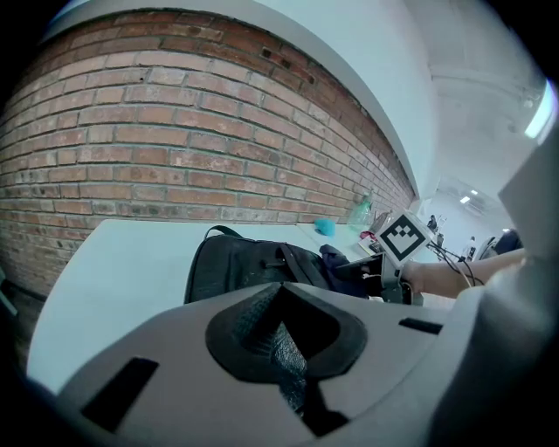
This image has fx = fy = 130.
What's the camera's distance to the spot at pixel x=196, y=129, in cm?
30.1 cm

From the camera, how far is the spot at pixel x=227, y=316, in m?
0.063 m

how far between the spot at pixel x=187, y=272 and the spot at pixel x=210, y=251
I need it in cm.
16.7 cm

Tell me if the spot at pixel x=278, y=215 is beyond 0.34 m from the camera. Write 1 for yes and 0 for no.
1

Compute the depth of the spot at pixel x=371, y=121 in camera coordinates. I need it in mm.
574 mm

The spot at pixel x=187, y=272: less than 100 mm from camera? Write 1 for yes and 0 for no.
0

